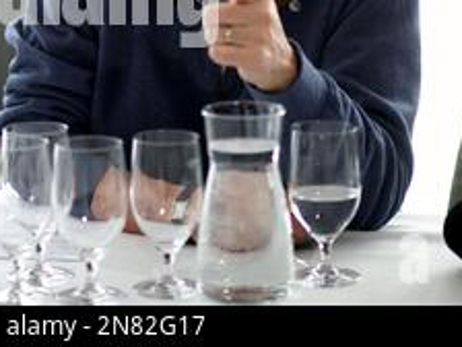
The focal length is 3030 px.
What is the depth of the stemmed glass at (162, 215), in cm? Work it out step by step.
Edges: (166, 129), (166, 299)
Real size: about 16.4 cm
Size in pixels = 299 - 129 = 170 px
Distance = focal length * real size / size in pixels = 3030 * 16.4 / 170 = 292.3 cm
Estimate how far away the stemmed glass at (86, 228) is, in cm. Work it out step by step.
Edges: (89, 136), (89, 304)
Real size: about 16.3 cm
Size in pixels = 304 - 136 = 168 px
Distance = focal length * real size / size in pixels = 3030 * 16.3 / 168 = 294.0 cm
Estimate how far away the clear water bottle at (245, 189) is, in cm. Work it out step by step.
Edges: (245, 101), (245, 302)
Real size: about 19.5 cm
Size in pixels = 302 - 101 = 201 px
Distance = focal length * real size / size in pixels = 3030 * 19.5 / 201 = 294.0 cm
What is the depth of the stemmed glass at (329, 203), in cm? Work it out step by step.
Edges: (325, 120), (325, 287)
Real size: about 16.5 cm
Size in pixels = 287 - 120 = 167 px
Distance = focal length * real size / size in pixels = 3030 * 16.5 / 167 = 299.4 cm
